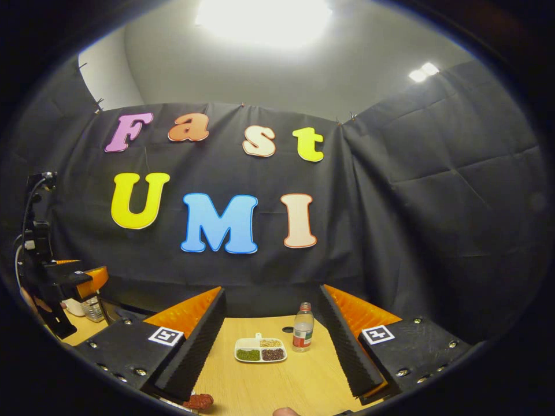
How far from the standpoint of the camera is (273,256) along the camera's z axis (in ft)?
2.610

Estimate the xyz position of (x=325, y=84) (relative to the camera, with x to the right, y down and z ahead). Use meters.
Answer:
(0.523, -1.505, 1.529)

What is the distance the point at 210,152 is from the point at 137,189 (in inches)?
16.62

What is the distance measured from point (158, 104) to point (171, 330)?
1312mm

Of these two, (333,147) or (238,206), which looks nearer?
(238,206)

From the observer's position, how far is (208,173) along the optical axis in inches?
32.29

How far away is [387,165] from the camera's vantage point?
87.3 cm

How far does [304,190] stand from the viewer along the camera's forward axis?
36.72 inches

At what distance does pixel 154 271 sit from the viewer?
25.35 inches

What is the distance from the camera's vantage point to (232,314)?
0.672 m

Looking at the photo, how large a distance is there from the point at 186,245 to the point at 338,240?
724 mm

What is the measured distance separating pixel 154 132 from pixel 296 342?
1.251m

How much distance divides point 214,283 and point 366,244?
30.25 inches

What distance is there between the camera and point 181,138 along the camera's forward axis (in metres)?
0.823

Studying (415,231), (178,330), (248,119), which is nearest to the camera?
(178,330)

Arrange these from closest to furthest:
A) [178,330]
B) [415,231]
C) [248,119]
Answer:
[178,330]
[415,231]
[248,119]

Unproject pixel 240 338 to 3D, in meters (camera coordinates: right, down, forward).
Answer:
(-0.123, 0.507, 0.482)

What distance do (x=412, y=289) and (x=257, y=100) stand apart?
2360mm

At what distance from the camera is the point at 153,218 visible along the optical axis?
702 mm

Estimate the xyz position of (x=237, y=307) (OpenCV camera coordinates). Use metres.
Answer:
(-0.169, 0.491, 0.690)

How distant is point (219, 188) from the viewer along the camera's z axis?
81.6 cm

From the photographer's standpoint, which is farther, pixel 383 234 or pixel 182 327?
pixel 383 234

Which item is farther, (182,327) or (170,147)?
(170,147)
